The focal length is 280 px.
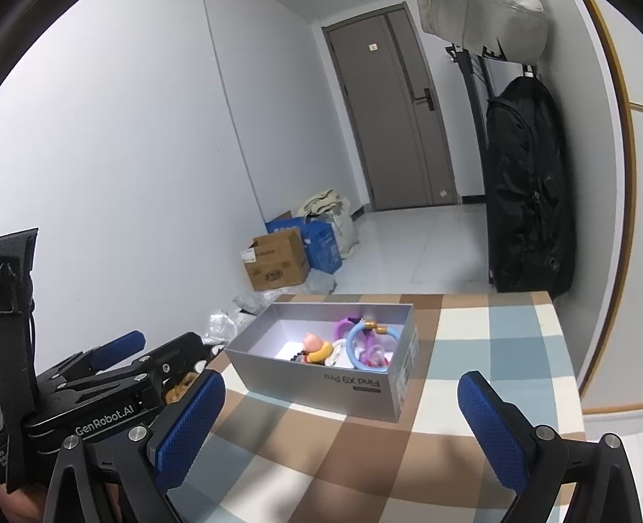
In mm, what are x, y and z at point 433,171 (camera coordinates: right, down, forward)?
(990, -829, 2292)

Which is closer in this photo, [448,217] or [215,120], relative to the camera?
[215,120]

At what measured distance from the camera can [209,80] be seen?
115.7cm

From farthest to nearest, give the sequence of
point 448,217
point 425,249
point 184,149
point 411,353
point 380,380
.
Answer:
point 448,217 > point 425,249 > point 184,149 > point 411,353 > point 380,380

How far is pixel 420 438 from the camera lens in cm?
18.1

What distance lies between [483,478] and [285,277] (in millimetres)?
1186

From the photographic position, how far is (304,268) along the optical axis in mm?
1340

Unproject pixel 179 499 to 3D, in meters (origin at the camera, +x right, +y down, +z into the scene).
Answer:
(-0.138, 0.210, 0.161)

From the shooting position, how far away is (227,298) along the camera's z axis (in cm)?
127.5

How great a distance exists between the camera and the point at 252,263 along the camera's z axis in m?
1.28

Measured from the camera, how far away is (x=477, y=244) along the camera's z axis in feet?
4.80

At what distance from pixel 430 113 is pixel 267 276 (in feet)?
6.45

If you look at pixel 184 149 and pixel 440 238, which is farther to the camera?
pixel 440 238

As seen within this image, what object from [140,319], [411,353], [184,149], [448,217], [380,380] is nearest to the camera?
[380,380]

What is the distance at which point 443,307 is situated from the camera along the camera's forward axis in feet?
1.12

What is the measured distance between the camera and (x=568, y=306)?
0.39 metres

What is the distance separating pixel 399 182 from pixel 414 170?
0.19 m

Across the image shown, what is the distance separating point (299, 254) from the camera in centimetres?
130.9

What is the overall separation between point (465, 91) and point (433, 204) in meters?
1.12

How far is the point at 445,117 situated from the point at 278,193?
5.253ft

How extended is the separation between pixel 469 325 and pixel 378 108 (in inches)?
98.14

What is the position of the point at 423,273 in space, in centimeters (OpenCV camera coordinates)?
(50.7, 5.2, 132.6)

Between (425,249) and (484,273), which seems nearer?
(484,273)
